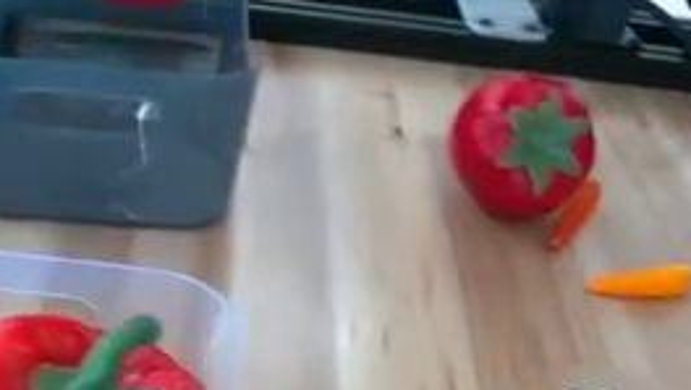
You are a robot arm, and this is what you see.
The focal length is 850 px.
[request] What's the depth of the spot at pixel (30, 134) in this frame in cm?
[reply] The distance from the camera to the spot at pixel (30, 134) comes out to 33.5cm.
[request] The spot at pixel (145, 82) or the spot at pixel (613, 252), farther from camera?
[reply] Of the two, the spot at pixel (145, 82) and the spot at pixel (613, 252), the farther is the spot at pixel (613, 252).
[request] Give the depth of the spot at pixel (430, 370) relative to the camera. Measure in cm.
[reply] Measured from the camera, the spot at pixel (430, 370) is 33.5cm away.
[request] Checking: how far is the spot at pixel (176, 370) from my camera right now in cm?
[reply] The picture puts the spot at pixel (176, 370) at a depth of 21.7cm.
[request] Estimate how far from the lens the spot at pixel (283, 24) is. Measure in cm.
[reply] Relative to the camera, the spot at pixel (283, 24) sits at a depth of 53.9cm.
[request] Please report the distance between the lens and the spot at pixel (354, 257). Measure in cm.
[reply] In camera coordinates, the spot at pixel (354, 257) has a depth of 38.4cm.
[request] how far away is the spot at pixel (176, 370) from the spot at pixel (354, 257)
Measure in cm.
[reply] As the crow flies, the spot at pixel (354, 257) to the spot at pixel (176, 370) is 17.5cm.
